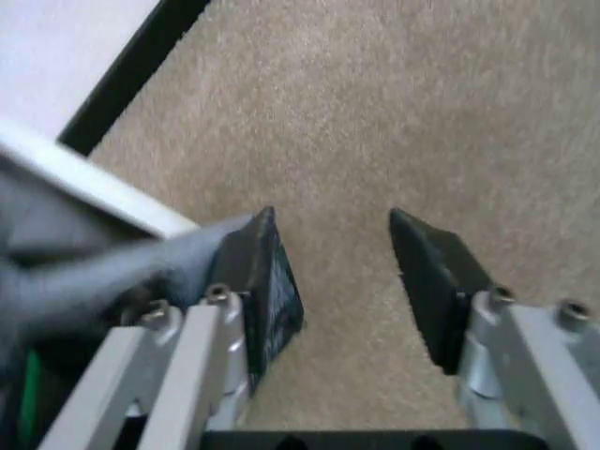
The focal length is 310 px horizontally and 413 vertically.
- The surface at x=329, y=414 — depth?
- 302 mm
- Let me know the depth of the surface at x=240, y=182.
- 394 mm
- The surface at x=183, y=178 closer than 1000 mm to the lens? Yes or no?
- yes
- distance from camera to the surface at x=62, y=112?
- 477 mm
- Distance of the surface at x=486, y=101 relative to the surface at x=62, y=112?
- 585 mm
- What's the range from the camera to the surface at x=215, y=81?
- 444 mm
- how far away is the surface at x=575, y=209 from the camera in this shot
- 251 mm
